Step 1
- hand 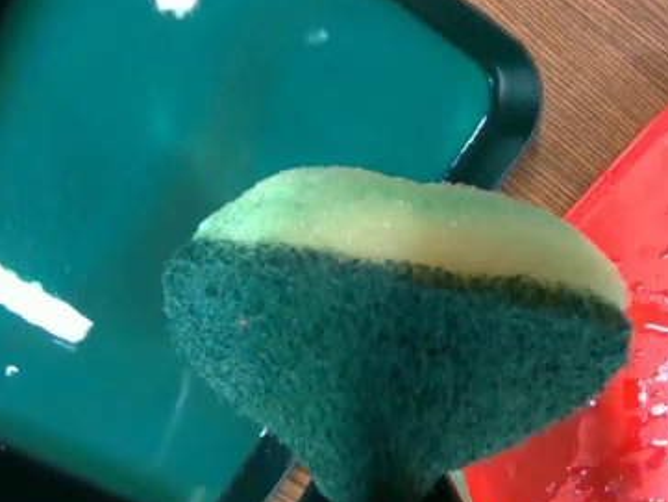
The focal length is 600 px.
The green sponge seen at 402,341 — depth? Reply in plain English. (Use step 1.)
0.069 m from the camera.
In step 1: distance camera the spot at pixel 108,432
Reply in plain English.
That's 0.280 m.
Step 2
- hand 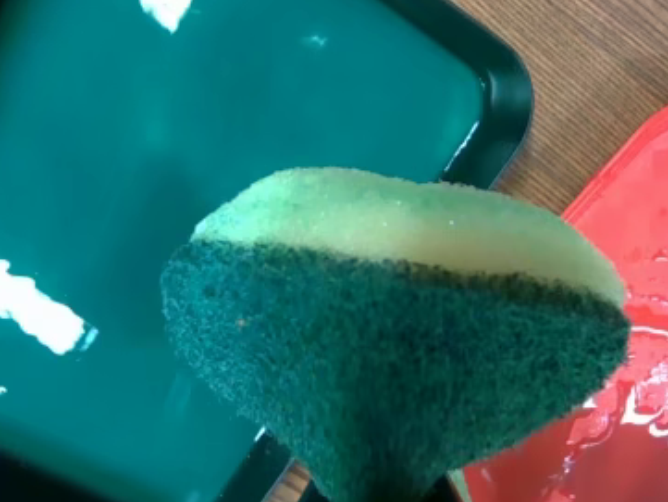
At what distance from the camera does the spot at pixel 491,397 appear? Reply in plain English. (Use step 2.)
I'd estimate 0.073 m.
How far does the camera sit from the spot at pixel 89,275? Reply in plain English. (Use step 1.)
I'd estimate 0.259 m.
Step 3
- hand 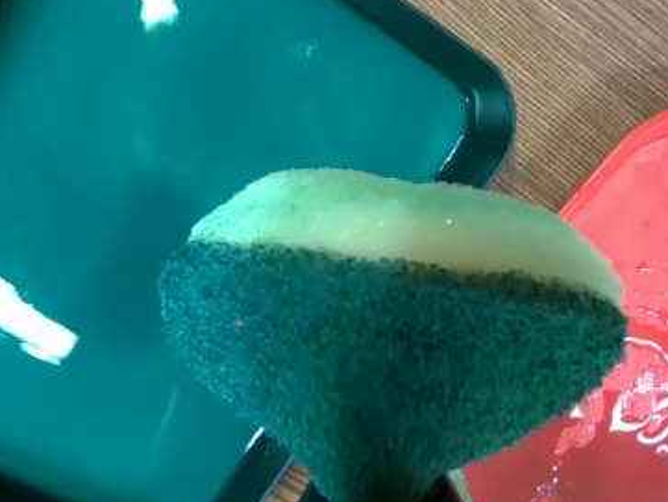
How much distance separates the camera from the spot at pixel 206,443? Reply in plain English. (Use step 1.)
Around 0.280 m.
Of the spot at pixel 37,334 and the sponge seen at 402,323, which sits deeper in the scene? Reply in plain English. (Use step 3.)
My answer is the spot at pixel 37,334.
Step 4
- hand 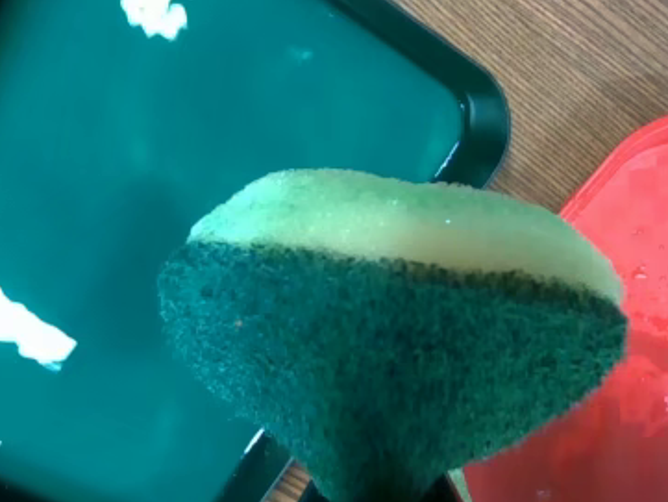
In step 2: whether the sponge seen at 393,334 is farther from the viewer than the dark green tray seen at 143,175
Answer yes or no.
no
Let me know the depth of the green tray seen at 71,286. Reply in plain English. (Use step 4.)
Somewhere near 0.258 m.
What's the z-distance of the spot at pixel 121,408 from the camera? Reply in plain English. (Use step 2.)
Estimated at 0.275 m.
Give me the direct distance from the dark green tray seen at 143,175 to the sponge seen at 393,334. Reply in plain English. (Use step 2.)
Just about 0.199 m.
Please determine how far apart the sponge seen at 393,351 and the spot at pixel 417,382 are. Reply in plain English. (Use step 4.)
The distance is about 0.005 m.
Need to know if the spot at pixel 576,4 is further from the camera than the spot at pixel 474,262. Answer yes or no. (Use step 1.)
yes
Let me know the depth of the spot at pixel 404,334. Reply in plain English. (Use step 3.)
0.068 m from the camera.
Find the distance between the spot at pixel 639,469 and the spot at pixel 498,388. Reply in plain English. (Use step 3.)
Straight line: 0.271 m.
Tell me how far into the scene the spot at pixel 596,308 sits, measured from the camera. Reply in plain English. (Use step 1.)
0.071 m from the camera.
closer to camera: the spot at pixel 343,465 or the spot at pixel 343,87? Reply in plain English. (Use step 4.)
The spot at pixel 343,465 is closer.
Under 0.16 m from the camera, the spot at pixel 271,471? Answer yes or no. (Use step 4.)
no
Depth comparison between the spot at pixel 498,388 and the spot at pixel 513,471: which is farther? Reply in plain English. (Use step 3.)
It's the spot at pixel 513,471.
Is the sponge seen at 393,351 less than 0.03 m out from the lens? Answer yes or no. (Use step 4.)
no
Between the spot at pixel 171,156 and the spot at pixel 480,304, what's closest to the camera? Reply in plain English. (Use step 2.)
The spot at pixel 480,304 is nearer.
